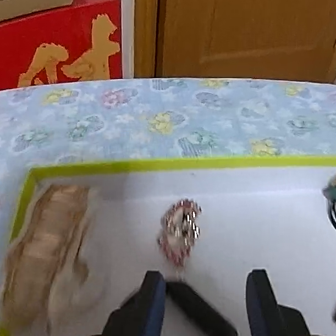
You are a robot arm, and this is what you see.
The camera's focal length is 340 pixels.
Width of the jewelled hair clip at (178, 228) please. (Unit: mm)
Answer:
About 26 mm.
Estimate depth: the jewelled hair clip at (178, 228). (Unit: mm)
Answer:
About 208 mm.
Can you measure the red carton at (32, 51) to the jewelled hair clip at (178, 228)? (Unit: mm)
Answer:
About 581 mm.
